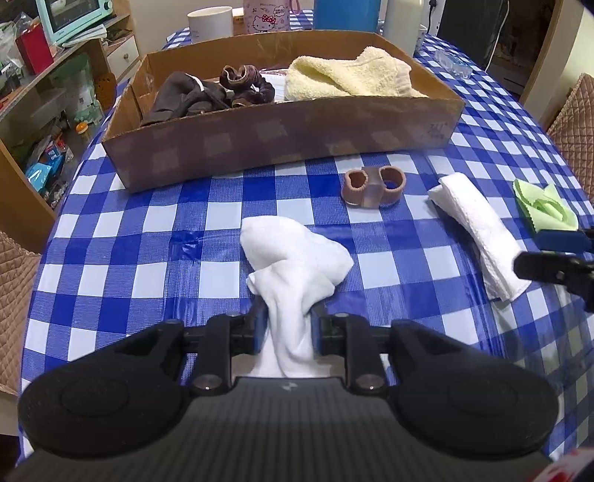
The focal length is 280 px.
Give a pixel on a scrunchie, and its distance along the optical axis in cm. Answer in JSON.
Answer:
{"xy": [241, 80], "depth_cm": 23.0}

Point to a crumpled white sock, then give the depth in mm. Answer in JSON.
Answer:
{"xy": [293, 256], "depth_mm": 152}

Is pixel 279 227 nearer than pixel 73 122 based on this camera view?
Yes

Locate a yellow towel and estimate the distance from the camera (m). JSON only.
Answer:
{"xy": [353, 78], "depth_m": 0.287}

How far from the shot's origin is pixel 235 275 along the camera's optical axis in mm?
186

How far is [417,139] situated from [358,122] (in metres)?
0.077

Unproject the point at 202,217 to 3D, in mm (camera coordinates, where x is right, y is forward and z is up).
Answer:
(-69, 212, 14)

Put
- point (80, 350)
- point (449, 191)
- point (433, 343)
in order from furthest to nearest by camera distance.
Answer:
1. point (449, 191)
2. point (80, 350)
3. point (433, 343)

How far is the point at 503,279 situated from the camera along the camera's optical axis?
0.160 m

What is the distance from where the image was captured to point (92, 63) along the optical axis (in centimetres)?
68.1

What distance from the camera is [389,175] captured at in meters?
0.216

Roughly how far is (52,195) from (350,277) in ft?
2.696

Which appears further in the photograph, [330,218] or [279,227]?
[330,218]

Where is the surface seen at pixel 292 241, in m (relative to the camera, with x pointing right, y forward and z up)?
(0.002, 0.159, -0.004)

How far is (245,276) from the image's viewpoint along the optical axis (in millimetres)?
186

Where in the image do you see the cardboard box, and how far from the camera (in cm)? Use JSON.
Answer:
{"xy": [282, 145], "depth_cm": 22.3}

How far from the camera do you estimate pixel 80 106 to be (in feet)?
2.428

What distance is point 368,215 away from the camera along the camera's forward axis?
21.5 centimetres

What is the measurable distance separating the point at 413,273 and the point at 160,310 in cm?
18.2

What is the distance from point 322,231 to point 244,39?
29.2 cm

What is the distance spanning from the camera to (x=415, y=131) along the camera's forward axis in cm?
23.8
